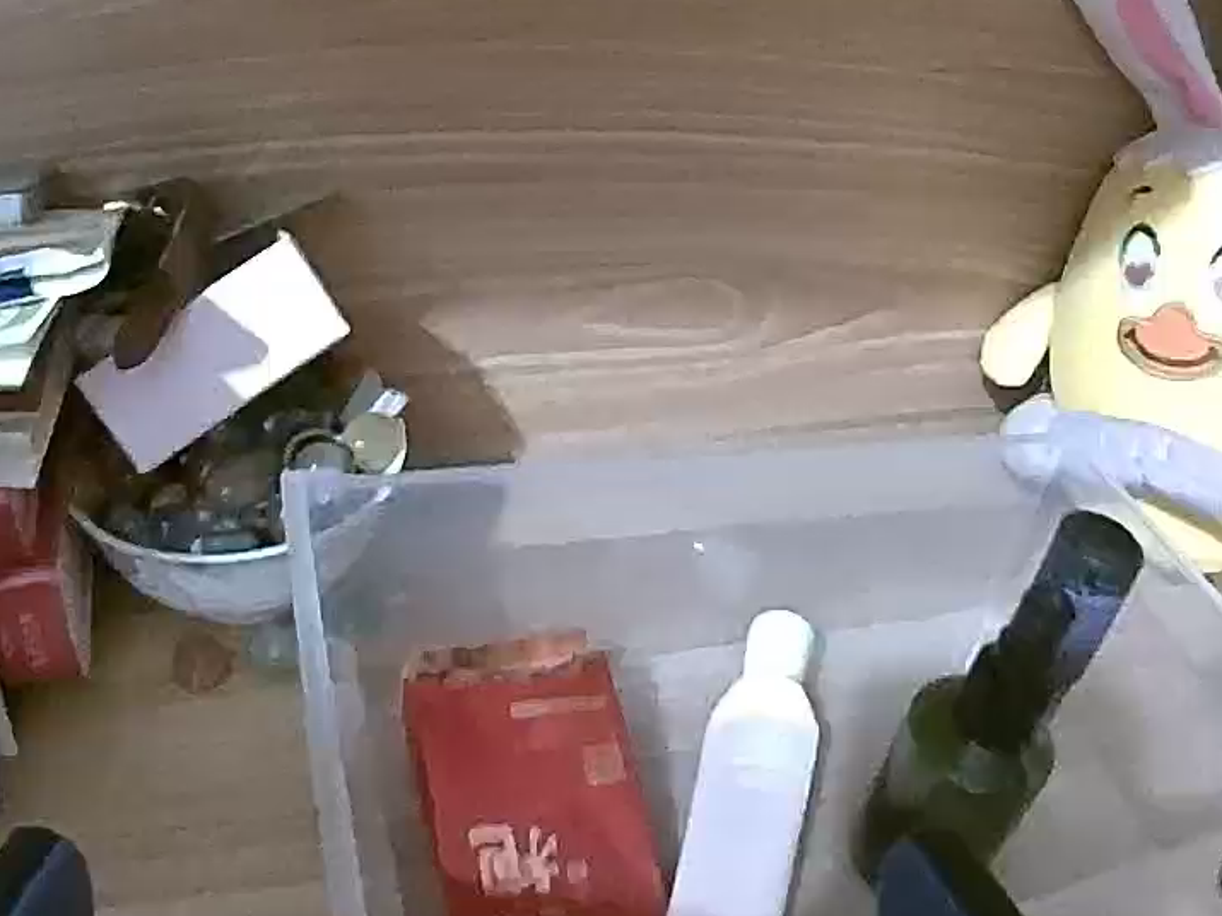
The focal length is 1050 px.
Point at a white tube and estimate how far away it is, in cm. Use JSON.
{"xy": [752, 792], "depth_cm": 27.4}
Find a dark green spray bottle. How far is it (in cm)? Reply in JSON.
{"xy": [992, 723], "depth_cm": 22.6}
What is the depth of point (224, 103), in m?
0.30
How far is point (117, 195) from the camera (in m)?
0.31
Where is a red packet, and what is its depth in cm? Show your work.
Location: (530, 817)
Edge pixels: (430, 855), (648, 811)
Size in pixels = √((648 − 430)² + (855 − 811)²) = 222 px
Real size ≈ 5.7 cm
Distance = focal length × real size ÷ size in pixels = 1050 × 5.7 ÷ 222 = 27.0 cm
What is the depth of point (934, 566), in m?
0.34
